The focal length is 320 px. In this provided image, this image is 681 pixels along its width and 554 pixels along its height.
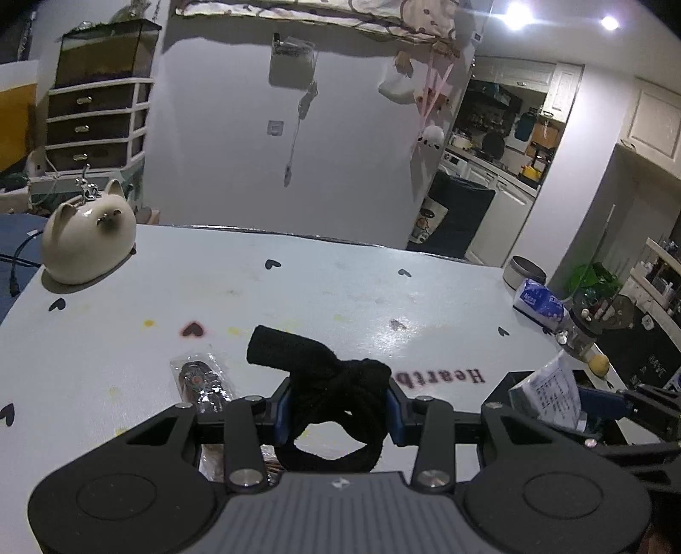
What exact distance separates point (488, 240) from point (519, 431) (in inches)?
99.34

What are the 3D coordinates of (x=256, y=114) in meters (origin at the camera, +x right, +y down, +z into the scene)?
(-0.284, -0.669, 0.923)

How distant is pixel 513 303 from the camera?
0.643 metres

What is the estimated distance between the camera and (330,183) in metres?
1.149

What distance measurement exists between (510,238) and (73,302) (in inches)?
94.21

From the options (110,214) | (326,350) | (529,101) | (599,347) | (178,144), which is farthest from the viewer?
(529,101)

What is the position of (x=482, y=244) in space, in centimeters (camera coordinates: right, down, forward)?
(114.9, -51.1, 233.5)

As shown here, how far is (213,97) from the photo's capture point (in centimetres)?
84.4

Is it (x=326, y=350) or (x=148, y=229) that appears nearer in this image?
(x=326, y=350)

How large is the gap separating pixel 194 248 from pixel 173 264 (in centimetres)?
5.9

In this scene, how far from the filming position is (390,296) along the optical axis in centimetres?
53.0

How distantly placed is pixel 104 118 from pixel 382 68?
92.4 centimetres

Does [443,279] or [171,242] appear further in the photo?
[443,279]

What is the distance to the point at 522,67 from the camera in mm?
1703

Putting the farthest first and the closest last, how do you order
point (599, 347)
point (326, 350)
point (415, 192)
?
1. point (599, 347)
2. point (415, 192)
3. point (326, 350)

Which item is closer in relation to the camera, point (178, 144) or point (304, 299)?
point (304, 299)

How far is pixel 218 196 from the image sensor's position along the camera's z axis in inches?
42.41

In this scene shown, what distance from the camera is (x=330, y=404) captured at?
0.132m

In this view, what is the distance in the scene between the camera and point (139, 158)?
2.705ft

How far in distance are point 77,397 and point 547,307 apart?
81.3 cm

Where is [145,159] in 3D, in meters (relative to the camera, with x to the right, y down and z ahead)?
(-0.705, -0.543, 0.909)

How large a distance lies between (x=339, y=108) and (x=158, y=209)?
30.38 inches

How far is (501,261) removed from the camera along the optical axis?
2119 mm
